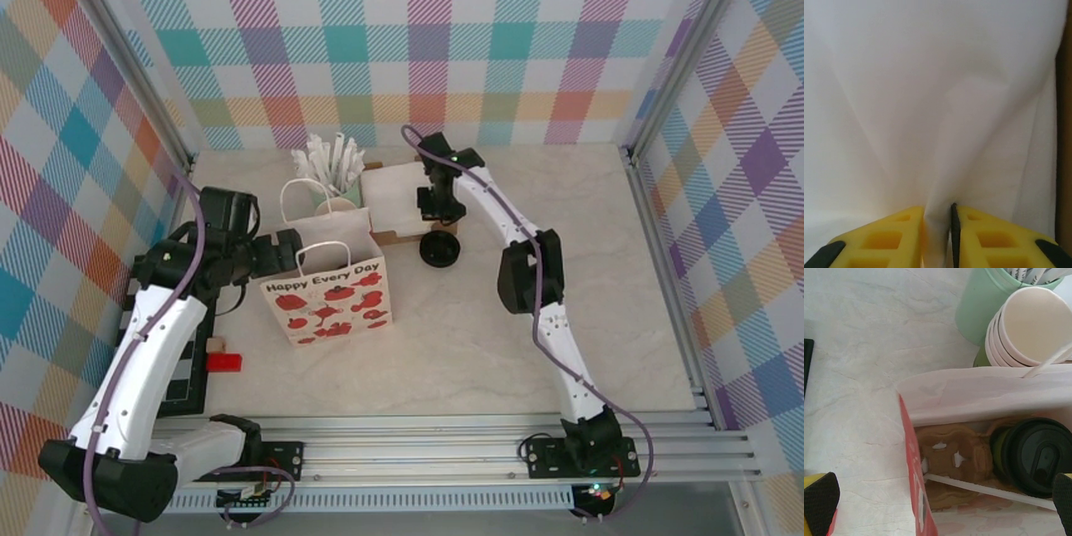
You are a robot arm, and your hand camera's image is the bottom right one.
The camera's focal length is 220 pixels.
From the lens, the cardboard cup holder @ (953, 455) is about 0.318m away.
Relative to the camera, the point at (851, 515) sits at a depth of 0.307m.
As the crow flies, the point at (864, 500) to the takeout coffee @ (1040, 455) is 0.245m.
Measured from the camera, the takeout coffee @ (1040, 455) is 0.229m away.
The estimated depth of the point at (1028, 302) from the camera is 0.243m.
